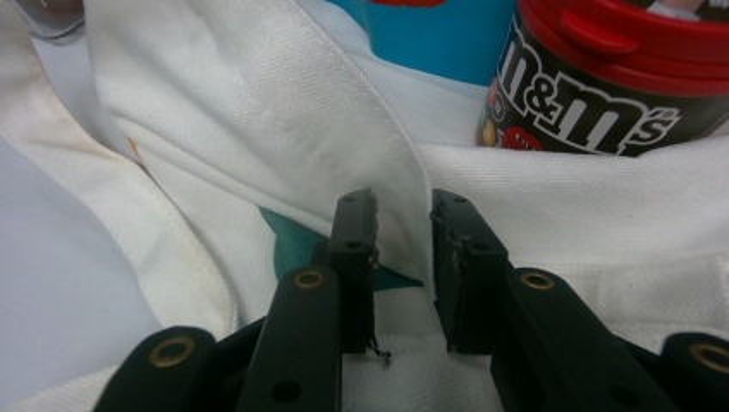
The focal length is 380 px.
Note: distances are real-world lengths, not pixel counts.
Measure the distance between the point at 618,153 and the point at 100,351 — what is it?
0.155 metres

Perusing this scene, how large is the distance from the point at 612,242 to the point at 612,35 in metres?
0.048

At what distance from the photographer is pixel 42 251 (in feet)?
0.443

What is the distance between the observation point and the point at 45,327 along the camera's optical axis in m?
0.120

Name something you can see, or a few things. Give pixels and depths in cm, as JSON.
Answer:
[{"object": "red lid", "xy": [606, 52], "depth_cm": 8.1}]

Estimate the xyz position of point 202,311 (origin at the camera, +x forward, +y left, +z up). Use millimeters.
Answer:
(94, 41, -27)

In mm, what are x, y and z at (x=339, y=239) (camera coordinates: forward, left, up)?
(78, 5, -7)

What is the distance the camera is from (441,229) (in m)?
0.085

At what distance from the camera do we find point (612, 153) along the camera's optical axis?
8.7 centimetres

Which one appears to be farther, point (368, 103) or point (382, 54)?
point (382, 54)

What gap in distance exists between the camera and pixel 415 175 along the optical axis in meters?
0.091

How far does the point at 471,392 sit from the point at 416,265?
0.032 m

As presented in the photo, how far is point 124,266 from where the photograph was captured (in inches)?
5.10

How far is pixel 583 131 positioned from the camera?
0.100 m

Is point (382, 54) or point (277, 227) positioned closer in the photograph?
point (277, 227)

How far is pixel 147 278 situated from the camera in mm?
119

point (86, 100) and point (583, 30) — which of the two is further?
point (86, 100)

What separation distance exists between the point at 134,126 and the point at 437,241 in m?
0.100
